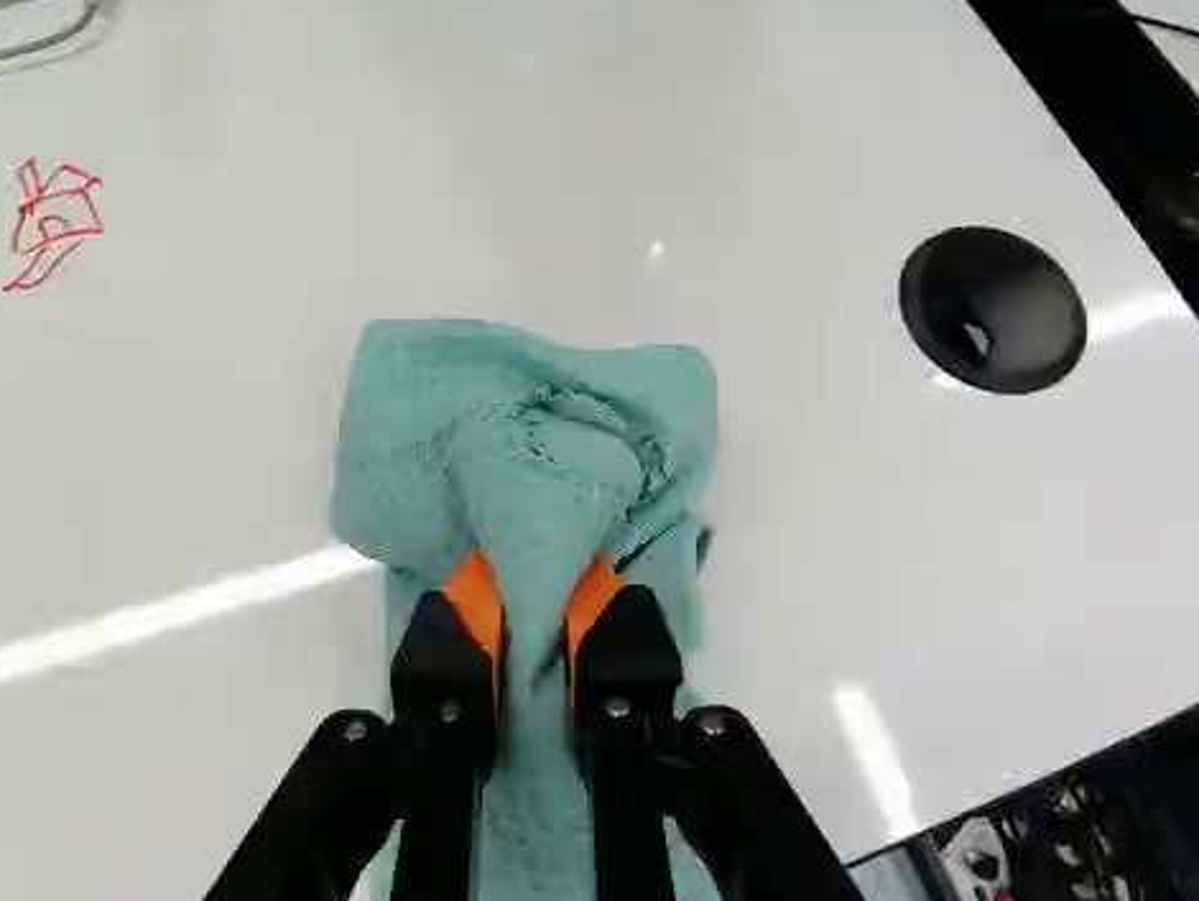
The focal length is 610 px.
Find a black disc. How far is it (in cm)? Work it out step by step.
Location: (991, 310)
Opposite edges: (901, 311), (1085, 311)
Apparent size = 1085 − 901 = 184 px
Actual size ≈ 9.1 cm
Distance = focal length × actual size / apparent size = 610 × 9.1 / 184 = 30.2 cm
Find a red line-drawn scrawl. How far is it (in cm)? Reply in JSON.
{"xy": [54, 223], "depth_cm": 29.8}
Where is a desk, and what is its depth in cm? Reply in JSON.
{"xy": [184, 414], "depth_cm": 26.9}
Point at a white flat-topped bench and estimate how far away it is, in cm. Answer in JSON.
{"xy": [159, 828], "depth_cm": 21.7}
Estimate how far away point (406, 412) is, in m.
0.194
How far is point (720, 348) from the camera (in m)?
0.284
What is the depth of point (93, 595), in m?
0.242
